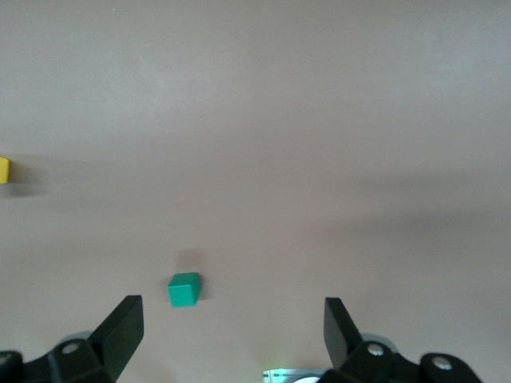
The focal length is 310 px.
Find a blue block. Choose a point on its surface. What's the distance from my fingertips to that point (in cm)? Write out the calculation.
Where the fingertips would meet: pixel (237, 305), depth: about 16.4 cm
Blue block: pixel (184, 289), depth: about 59.3 cm
Ahead = object depth - fingertip depth = 59.3 - 16.4 = 42.9 cm
Right of the fingertips: about -13.1 cm
Down from the fingertips: about 12.6 cm
Straight-line distance = sqrt(ahead^2 + right^2 + down^2) = sqrt(42.9^2 + (-13.1)^2 + 12.6^2) = 46.6 cm
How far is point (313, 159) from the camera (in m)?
0.57
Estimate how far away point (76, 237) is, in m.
0.64
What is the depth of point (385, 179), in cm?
57.7
